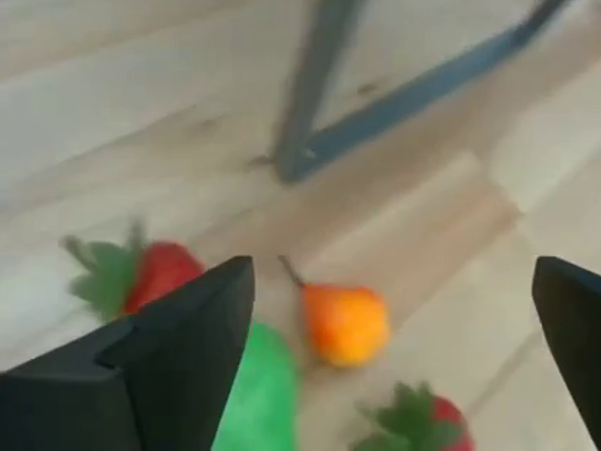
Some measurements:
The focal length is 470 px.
In the picture, do the jaws of the gripper sit to the left or to the right of the green fruit @ [260, 414]?
Right
Looking at the image, is the strawberry @ [423, 424] to the left or to the right of the gripper's fingertips?
Right
Would going 4.4 centimeters forward leave the gripper's fingertips short of the strawberry @ [423, 424]?
Nope
